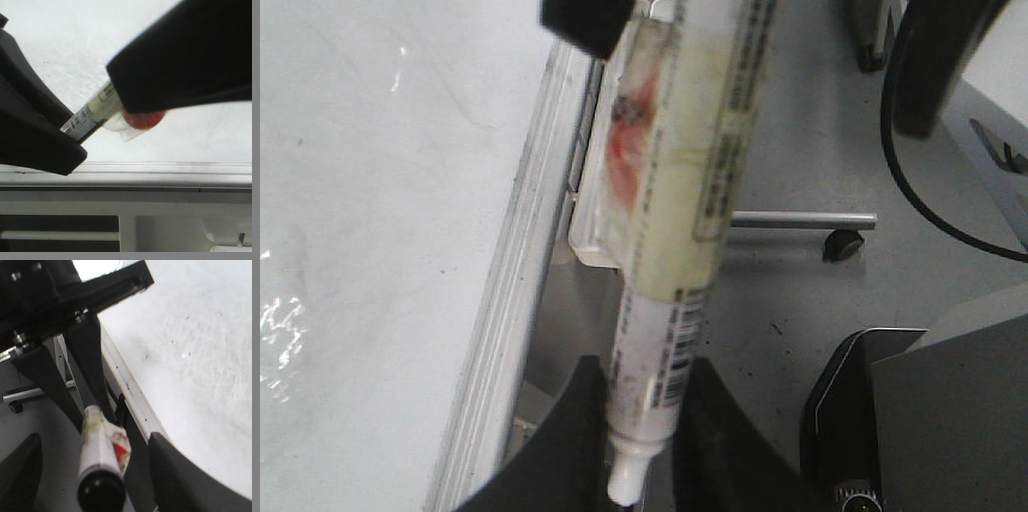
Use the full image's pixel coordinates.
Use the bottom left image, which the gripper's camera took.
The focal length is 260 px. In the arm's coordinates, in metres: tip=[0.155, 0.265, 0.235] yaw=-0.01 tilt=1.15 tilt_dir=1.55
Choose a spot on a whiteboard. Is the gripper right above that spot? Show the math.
Whiteboard: at (210, 365)
Spot straight below the gripper: (98, 450)
Error right in the picture ≈ 0.107 m
Error up in the picture ≈ 0.115 m
Picture right, in the arm's axes = (cos(yaw), sin(yaw)) = (cos(-0.01), sin(-0.01)) = (1.000, -0.010)
Picture up, in the arm's axes = (-sin(yaw), cos(yaw)) = (0.010, 1.000)
Move = error right × picture right + error up × picture up = 0.107 × (1.000, -0.010) + 0.115 × (0.010, 1.000) = (0.108, 0.114) m
New position = tip + move = (0.155, 0.265) + (0.108, 0.114) = (0.263, 0.379) m
Distance to move = √(0.108² + 0.114²) = 0.157 m
Lined up (within 0.02 m)? 0.157 ≥ 0.02, so no
